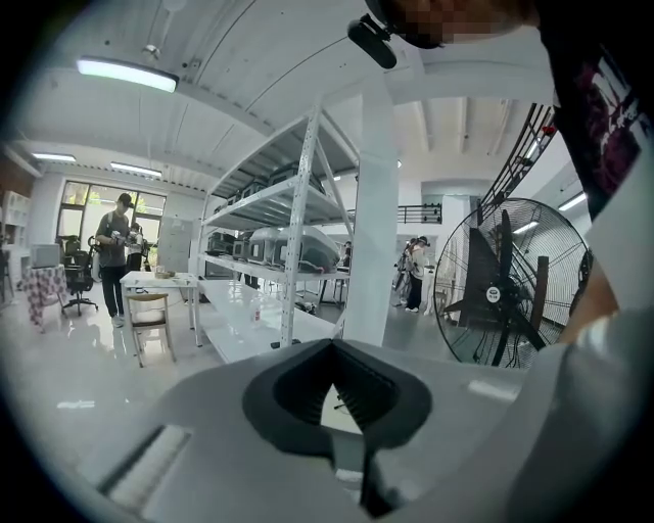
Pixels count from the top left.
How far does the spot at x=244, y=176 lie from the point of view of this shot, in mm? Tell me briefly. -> I'd say 1281 mm.
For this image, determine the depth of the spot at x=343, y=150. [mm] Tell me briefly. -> Depth: 903 mm.
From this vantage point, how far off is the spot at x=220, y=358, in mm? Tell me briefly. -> 1243 mm or so.
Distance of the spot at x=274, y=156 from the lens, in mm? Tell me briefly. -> About 1003 mm from the camera.
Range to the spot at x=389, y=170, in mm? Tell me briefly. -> About 834 mm.
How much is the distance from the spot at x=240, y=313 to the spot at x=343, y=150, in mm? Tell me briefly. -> 1415 mm or so.
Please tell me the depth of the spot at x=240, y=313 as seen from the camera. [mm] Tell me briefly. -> Roughly 1089 mm from the viewpoint.
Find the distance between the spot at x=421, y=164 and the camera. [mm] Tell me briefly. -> The depth is 5287 mm.
